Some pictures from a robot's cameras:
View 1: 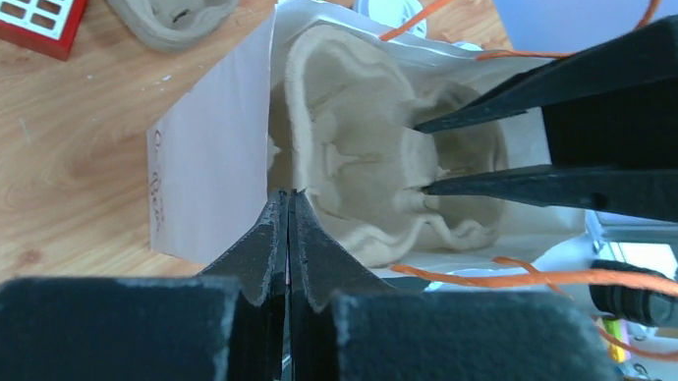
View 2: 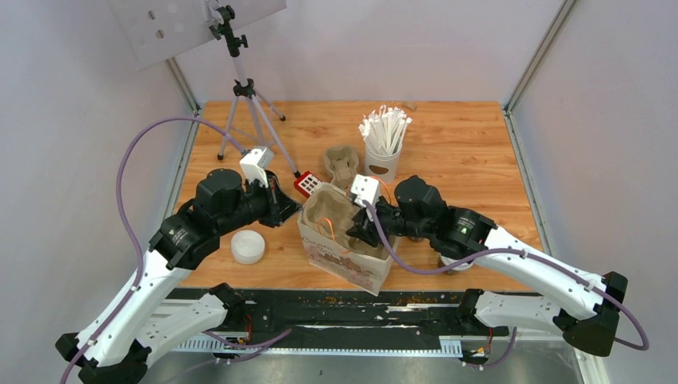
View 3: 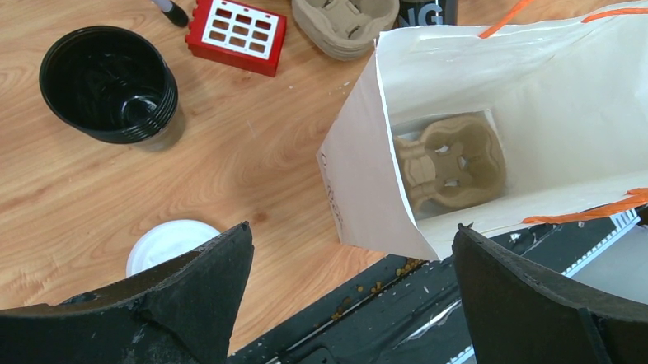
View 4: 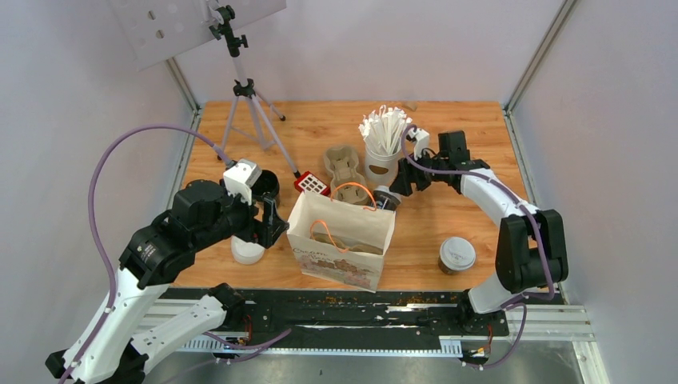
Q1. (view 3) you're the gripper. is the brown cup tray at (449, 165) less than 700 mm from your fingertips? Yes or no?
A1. Yes

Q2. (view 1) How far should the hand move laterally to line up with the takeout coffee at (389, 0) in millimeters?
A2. 103 right

